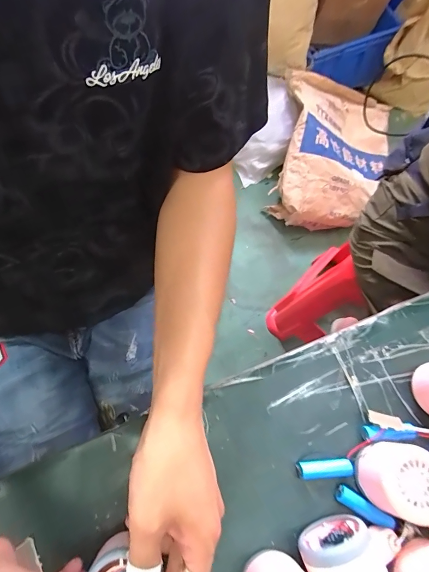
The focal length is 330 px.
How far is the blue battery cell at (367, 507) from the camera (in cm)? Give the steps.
Edges: (336, 489), (395, 529)
Actual span ≈ 6.5 cm
Span in the image = √((395 − 336)² + (529 − 489)²) = 71 px
Depth = focal length × actual span ÷ span in the image = 330 × 6.5 ÷ 71 = 30.2 cm
